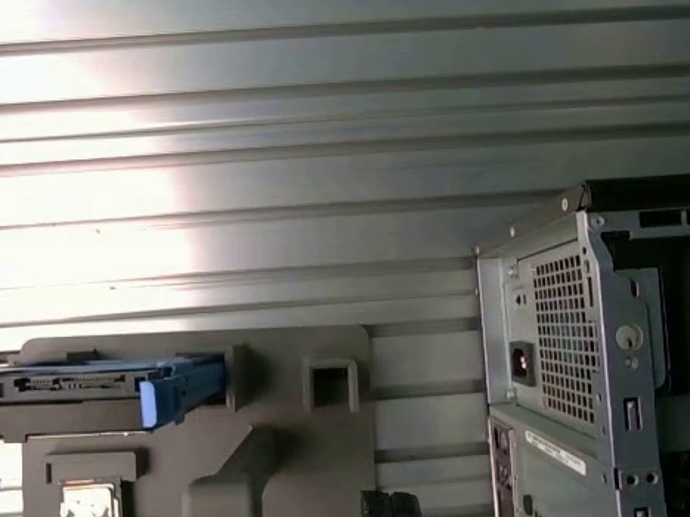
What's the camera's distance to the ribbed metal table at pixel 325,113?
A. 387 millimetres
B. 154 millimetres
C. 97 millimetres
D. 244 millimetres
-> A
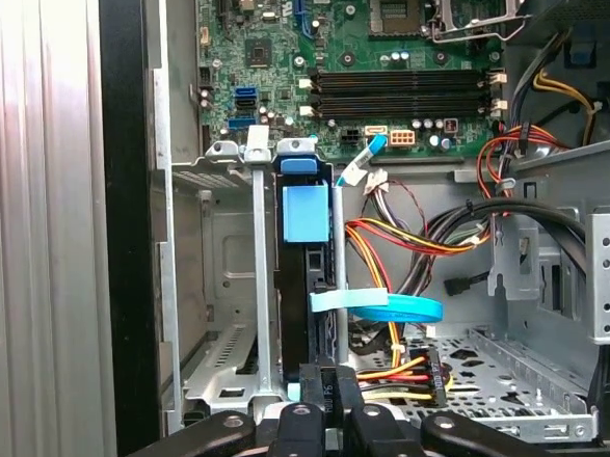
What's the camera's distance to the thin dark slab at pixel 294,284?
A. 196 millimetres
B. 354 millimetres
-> A
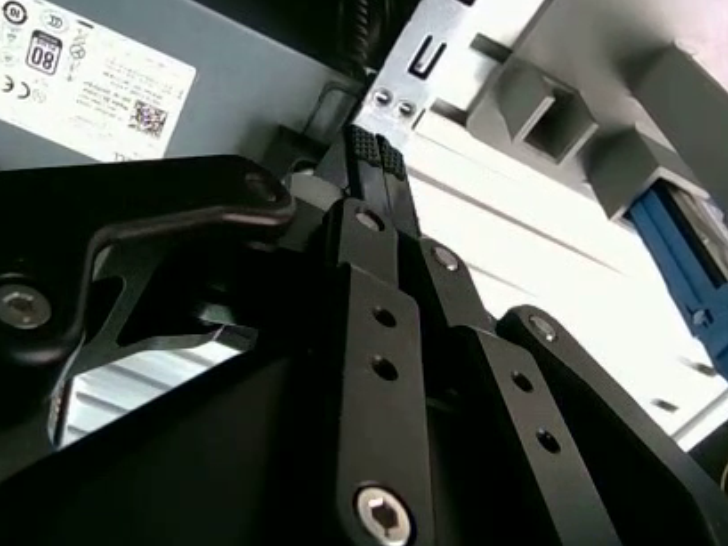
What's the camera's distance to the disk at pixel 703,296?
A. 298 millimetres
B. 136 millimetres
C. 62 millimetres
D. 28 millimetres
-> A
